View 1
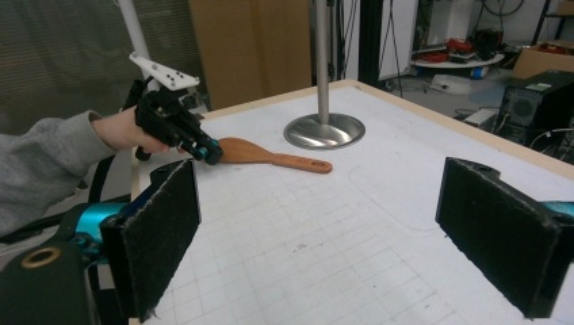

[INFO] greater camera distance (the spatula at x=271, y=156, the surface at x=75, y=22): The surface at x=75, y=22
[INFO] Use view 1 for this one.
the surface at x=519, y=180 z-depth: 0.4 m
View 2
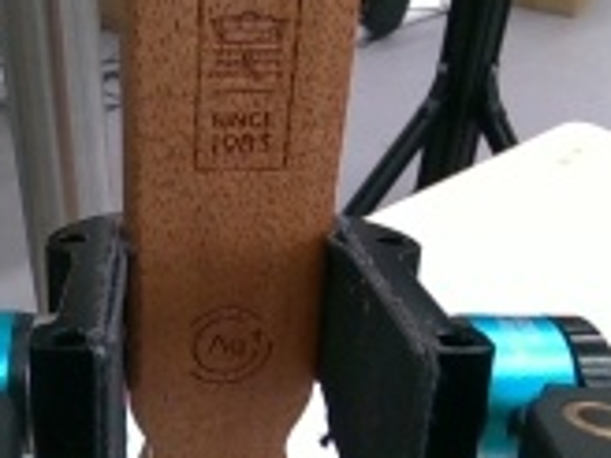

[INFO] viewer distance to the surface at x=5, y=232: 1.6 m
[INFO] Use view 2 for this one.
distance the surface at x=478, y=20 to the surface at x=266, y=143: 1.5 m
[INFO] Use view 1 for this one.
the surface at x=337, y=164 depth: 0.4 m
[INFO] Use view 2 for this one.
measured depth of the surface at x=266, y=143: 0.1 m
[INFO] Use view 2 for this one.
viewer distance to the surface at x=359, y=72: 2.4 m
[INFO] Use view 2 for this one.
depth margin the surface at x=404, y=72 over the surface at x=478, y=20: 0.9 m
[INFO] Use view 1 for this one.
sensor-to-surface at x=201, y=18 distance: 1.7 m
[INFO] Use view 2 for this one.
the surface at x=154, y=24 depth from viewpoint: 0.1 m
